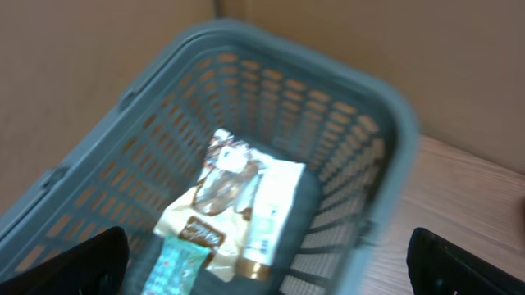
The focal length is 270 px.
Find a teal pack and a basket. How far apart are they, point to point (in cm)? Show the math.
Teal pack: at (183, 256), depth ≈ 43.7 cm
Basket: at (232, 79), depth ≈ 41.0 cm
Difference across the image ≈ 29.8 cm
Depth difference = 43.7 − 41.0 = 2.7 cm
Straight-line distance = √(difference across the image² + depth difference²) = √(29.8² + 2.7²) = 29.9 cm
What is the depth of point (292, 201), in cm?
49.4
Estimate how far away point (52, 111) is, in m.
0.369
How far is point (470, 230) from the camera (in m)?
0.511
